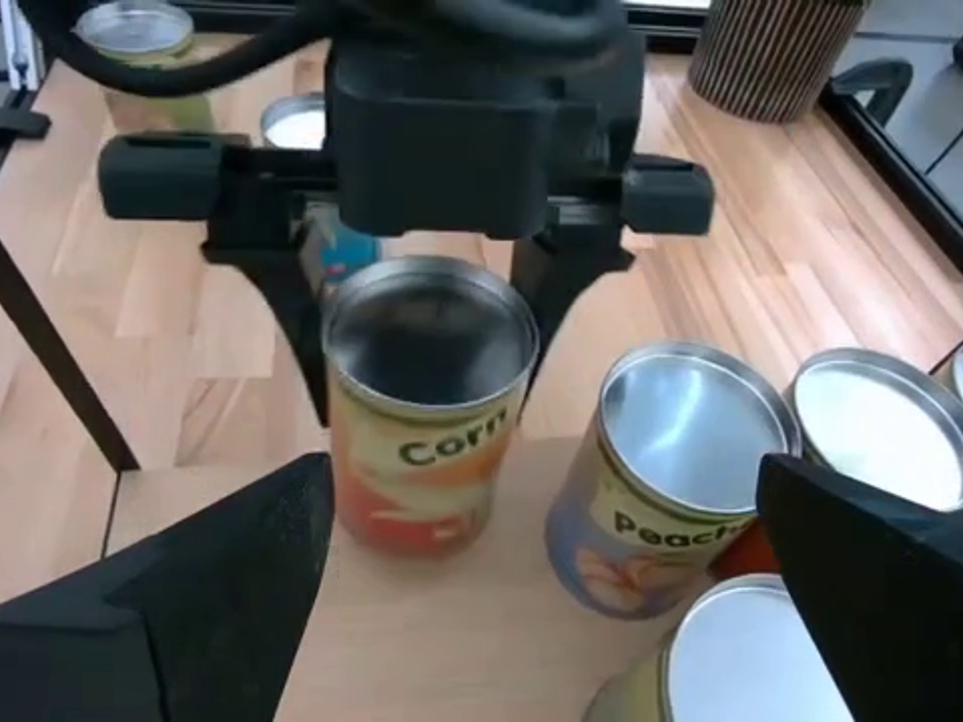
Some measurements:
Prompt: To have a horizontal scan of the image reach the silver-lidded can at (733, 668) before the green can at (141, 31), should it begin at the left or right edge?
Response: right

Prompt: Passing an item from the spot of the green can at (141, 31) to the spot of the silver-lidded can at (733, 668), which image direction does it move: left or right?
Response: right

